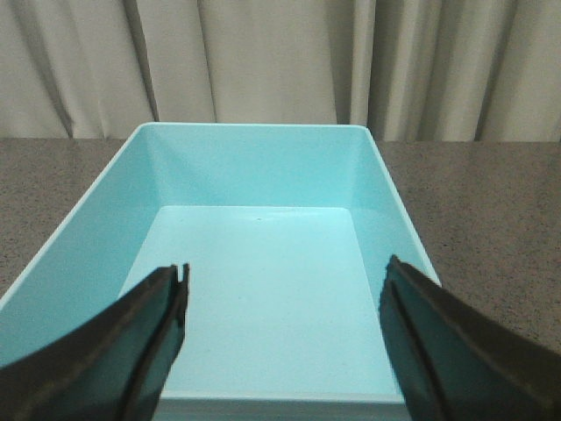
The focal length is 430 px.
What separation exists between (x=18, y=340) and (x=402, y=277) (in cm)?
23.0

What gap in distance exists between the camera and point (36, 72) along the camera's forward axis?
1.975ft

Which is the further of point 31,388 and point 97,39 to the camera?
point 97,39

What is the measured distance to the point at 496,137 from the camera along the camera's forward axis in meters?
0.70

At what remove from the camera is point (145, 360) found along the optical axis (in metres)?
0.09

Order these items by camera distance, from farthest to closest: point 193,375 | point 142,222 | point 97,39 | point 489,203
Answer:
point 97,39, point 489,203, point 142,222, point 193,375

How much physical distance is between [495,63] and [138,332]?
2.270 ft

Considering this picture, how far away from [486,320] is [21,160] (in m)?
0.65

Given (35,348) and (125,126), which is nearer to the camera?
(35,348)

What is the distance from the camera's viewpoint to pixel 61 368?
67 millimetres

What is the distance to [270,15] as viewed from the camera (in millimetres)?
574

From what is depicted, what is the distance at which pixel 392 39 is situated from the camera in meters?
0.62

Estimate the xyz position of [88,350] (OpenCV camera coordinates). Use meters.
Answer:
(-0.032, 0.027, 0.072)

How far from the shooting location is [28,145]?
637mm

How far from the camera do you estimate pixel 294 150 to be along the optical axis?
1.491 ft

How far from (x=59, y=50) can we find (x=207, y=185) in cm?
30.8

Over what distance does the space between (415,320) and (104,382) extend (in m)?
0.06

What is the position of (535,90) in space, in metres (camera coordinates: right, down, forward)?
(0.379, -0.149, 0.647)

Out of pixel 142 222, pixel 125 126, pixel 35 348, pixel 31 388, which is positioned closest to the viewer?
pixel 31 388

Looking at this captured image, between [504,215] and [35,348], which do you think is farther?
[504,215]

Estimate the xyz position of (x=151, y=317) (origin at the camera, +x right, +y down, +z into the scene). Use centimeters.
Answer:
(-2.8, 2.7, 9.2)

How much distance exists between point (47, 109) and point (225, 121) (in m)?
0.26

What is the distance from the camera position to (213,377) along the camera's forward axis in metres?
0.30
